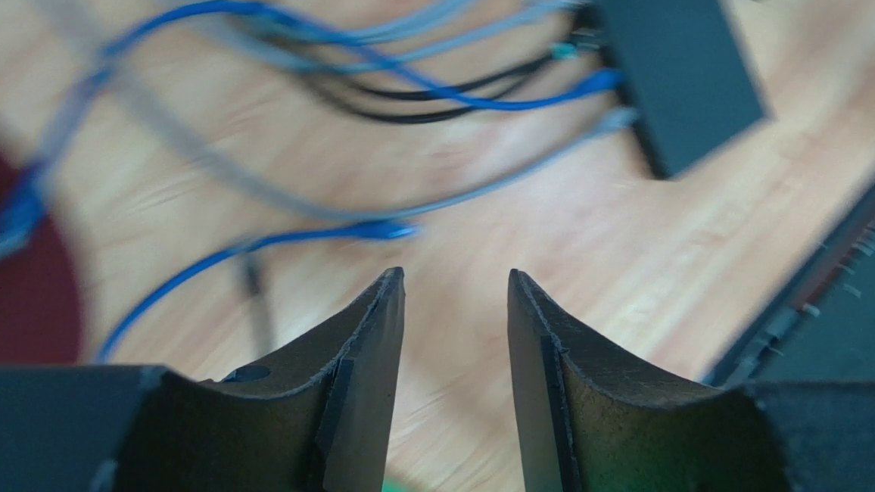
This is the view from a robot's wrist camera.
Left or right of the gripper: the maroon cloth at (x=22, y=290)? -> left
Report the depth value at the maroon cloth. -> 29.2 centimetres
